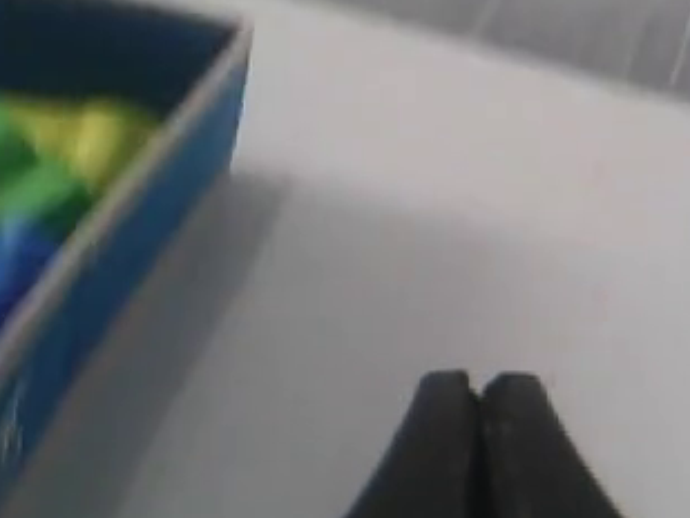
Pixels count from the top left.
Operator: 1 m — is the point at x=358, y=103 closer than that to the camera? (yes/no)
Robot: Yes
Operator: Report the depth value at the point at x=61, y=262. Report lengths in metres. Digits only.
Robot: 0.368
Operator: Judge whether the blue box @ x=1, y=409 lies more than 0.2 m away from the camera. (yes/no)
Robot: Yes
